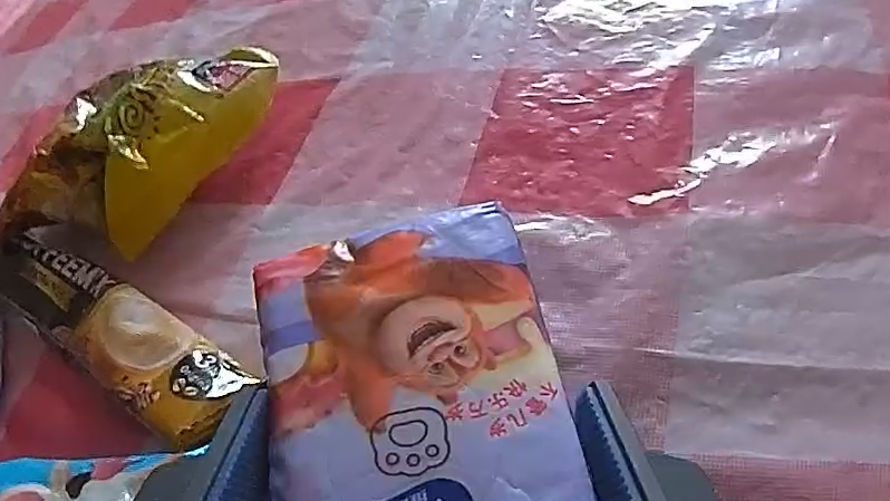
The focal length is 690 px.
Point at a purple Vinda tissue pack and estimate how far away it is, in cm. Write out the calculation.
Location: (418, 405)
Opposite edges: (270, 447), (565, 393)
Size in pixels = sqrt((565 - 270)^2 + (447 - 393)^2) = 300 px
Actual size ≈ 4.8 cm
Distance from the camera = focal length * actual size / size in pixels = 690 * 4.8 / 300 = 11.0 cm
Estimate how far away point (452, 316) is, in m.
0.117
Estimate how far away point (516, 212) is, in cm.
16.5
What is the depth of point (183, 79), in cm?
19.5
